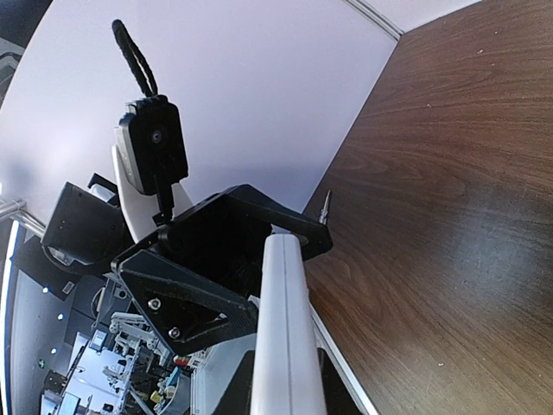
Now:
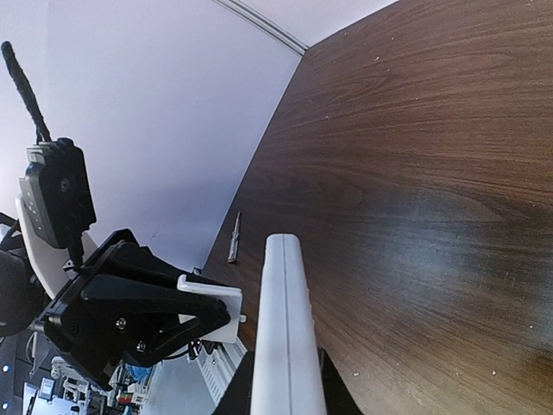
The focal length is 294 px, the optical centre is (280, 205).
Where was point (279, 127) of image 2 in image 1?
[375, 110]
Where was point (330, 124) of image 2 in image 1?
[432, 112]
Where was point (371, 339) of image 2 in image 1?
[461, 331]
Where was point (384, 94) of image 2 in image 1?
[488, 89]
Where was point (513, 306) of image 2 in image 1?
out of view
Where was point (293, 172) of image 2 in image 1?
[391, 156]
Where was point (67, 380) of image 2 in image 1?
[120, 335]
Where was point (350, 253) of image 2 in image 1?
[449, 244]
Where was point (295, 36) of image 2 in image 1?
[390, 19]
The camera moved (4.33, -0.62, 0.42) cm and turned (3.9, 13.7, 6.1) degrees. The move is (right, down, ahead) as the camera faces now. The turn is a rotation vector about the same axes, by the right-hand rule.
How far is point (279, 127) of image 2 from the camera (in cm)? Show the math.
Same point in image 1: (375, 110)
Lens distortion: too large to triangulate
Depth by eye ≈ 67.8 cm
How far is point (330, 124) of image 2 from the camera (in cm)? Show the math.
Same point in image 1: (432, 112)
Lens distortion: too large to triangulate
Depth by eye ≈ 48.8 cm
